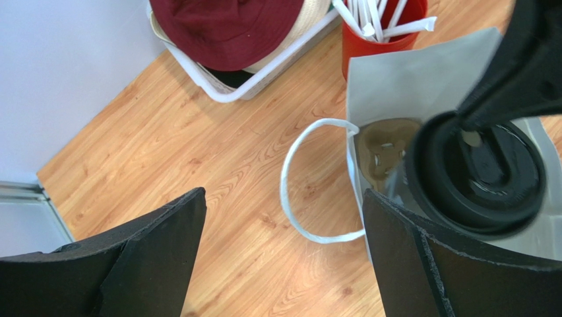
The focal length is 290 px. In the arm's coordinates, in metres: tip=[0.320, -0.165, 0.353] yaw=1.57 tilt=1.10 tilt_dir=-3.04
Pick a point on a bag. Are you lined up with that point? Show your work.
Bag: at (412, 84)
Going straight down, the gripper lands at: (327, 214)
Gap right in the picture: about 0.105 m
Gap up in the picture: about 0.128 m
Picture right, in the arm's axes = (cos(yaw), sin(yaw)) = (cos(1.57), sin(1.57)) = (0.001, 1.000)
Picture up, in the arm's axes = (-sin(yaw), cos(yaw)) = (-1.000, 0.001)
Move = gap right * picture right + gap up * picture up = 0.105 * (0.001, 1.000) + 0.128 * (-1.000, 0.001) = (-0.128, 0.105) m
New position = tip + move = (0.320, -0.165) + (-0.128, 0.105) = (0.192, -0.060) m
Distance to move = sqrt((-0.128)^2 + 0.105^2) = 0.166 m
Lined up (within 0.02 m)? 0.166 >= 0.02, so no
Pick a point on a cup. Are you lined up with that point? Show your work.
Cup: at (357, 47)
Going straight down, the gripper lands at: (327, 214)
Gap right in the picture: about 0.055 m
Gap up in the picture: about 0.216 m
Picture right, in the arm's axes = (cos(yaw), sin(yaw)) = (cos(1.57), sin(1.57)) = (0.001, 1.000)
Picture up, in the arm's axes = (-sin(yaw), cos(yaw)) = (-1.000, 0.001)
Move = gap right * picture right + gap up * picture up = 0.055 * (0.001, 1.000) + 0.216 * (-1.000, 0.001) = (-0.216, 0.055) m
New position = tip + move = (0.320, -0.165) + (-0.216, 0.055) = (0.104, -0.110) m
Distance to move = sqrt((-0.216)^2 + 0.055^2) = 0.223 m
Lined up (within 0.02 m)? 0.223 >= 0.02, so no
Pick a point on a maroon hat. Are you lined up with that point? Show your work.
Maroon hat: at (227, 32)
Going straight down, the gripper lands at: (327, 214)
Gap right in the picture: about -0.125 m
Gap up in the picture: about 0.250 m
Picture right, in the arm's axes = (cos(yaw), sin(yaw)) = (cos(1.57), sin(1.57)) = (0.001, 1.000)
Picture up, in the arm's axes = (-sin(yaw), cos(yaw)) = (-1.000, 0.001)
Move = gap right * picture right + gap up * picture up = -0.125 * (0.001, 1.000) + 0.250 * (-1.000, 0.001) = (-0.250, -0.125) m
New position = tip + move = (0.320, -0.165) + (-0.250, -0.125) = (0.070, -0.290) m
Distance to move = sqrt((-0.250)^2 + (-0.125)^2) = 0.280 m
Lined up (within 0.02 m)? 0.280 >= 0.02, so no
